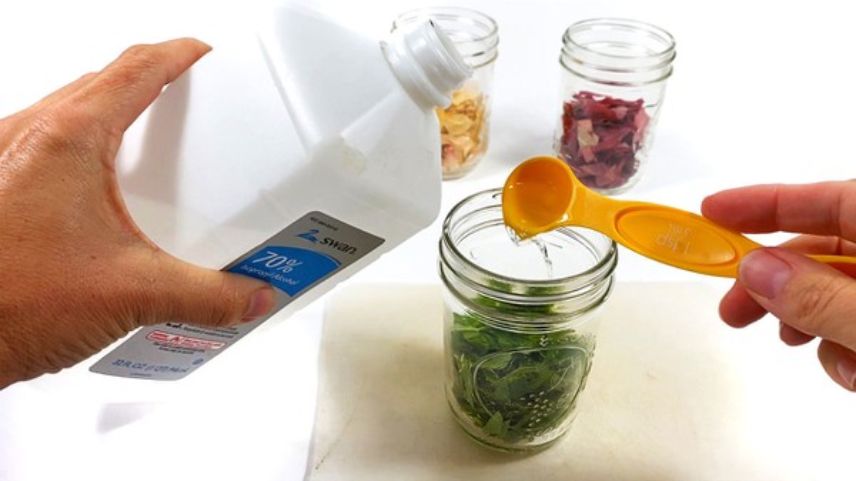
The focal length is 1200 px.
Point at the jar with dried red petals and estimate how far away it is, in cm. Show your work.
Position in the image: (611, 99)
Edges: (598, 190), (622, 19)
Span in pixels = √((622 - 598)² + (190 - 19)²) = 173 px
True span ≈ 9.8 cm
Depth = focal length · true span / span in pixels = 1200 · 9.8 / 173 = 68.0 cm
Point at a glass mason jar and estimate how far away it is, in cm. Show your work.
Position in the image: (520, 324)
Edges: (500, 190), (520, 450)
Span in pixels = √((520 - 500)² + (450 - 190)²) = 261 px
True span ≈ 10.9 cm
Depth = focal length · true span / span in pixels = 1200 · 10.9 / 261 = 50.1 cm
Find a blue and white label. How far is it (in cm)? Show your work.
Position in the image: (264, 263)
Edges: (96, 371), (358, 229)
Span in pixels = √((358 - 96)² + (371 - 229)²) = 298 px
True span ≈ 11.7 cm
Depth = focal length · true span / span in pixels = 1200 · 11.7 / 298 = 47.1 cm
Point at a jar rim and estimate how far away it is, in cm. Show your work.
Position in the image: (538, 284)
Edges: (442, 230), (607, 277)
Span in pixels = √((607 - 442)² + (277 - 230)²) = 172 px
True span ≈ 6.9 cm
Depth = focal length · true span / span in pixels = 1200 · 6.9 / 172 = 48.1 cm
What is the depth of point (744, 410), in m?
0.56
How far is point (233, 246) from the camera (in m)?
0.46
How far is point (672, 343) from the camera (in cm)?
58.6
